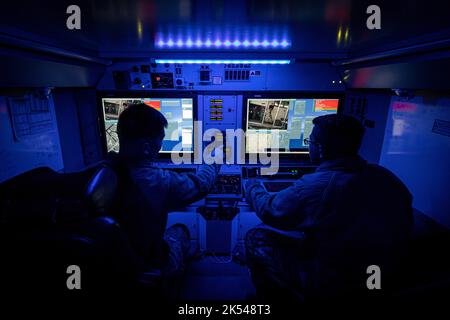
Between the computer monitor at (x=283, y=123) and pixel (x=78, y=205), the one lying at greater depth is the computer monitor at (x=283, y=123).
Seen from the camera, pixel (x=407, y=132) lies at a depth of 1.38 m.
The z-distance from the camera to the blue led light strip at (x=220, y=61) is 1.60 m.
The nearer to the camera, of the keyboard at (x=277, y=185) and pixel (x=370, y=220), is pixel (x=370, y=220).
From the blue led light strip at (x=220, y=61) to the keyboard at (x=277, y=185) it is 0.73 m.
Looking through the camera, pixel (x=226, y=254) is about 1.75 m away.
The computer monitor at (x=283, y=123) and pixel (x=407, y=132) are 0.62 m apart.
